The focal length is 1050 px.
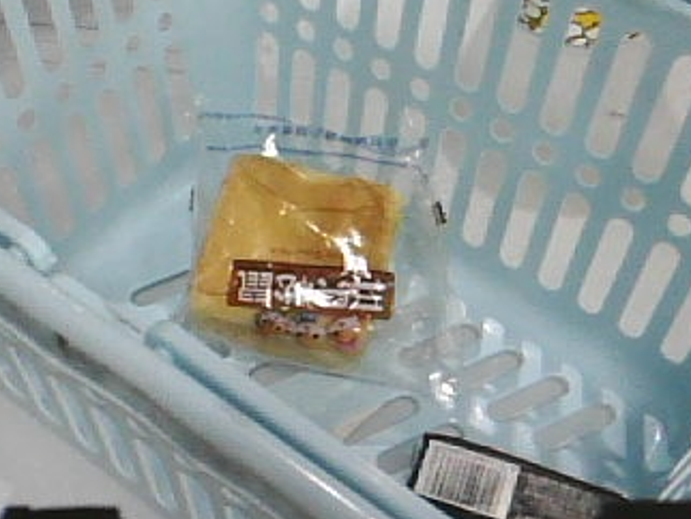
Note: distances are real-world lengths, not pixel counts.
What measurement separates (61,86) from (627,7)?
209 mm

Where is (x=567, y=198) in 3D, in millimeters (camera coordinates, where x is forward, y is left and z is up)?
(407, -85, 23)

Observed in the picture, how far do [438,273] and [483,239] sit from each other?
3.1cm

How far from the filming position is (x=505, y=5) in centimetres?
37.3

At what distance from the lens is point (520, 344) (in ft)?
1.48

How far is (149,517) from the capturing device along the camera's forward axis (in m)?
0.40

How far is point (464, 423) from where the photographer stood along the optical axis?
42.6 cm

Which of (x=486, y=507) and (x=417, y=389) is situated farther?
(x=417, y=389)

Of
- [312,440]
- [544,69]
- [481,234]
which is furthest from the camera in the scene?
[481,234]

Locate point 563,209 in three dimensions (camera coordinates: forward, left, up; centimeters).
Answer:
(41.3, -8.5, 1.9)

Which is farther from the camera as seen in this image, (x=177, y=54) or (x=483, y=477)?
(x=177, y=54)

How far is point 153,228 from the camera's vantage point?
1.572ft

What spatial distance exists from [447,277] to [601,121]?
118 mm

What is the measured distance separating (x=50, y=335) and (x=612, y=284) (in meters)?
0.25

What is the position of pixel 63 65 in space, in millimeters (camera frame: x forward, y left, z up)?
(401, 106, 73)

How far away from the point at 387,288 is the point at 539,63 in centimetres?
10.0

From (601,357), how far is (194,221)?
0.606 feet

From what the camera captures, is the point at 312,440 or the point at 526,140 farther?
the point at 526,140

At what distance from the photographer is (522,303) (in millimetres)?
455

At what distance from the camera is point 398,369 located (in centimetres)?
44.1

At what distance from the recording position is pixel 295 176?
41.7 centimetres

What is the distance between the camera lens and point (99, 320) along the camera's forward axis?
0.772ft

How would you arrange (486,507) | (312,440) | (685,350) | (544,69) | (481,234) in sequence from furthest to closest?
(481,234), (685,350), (544,69), (486,507), (312,440)
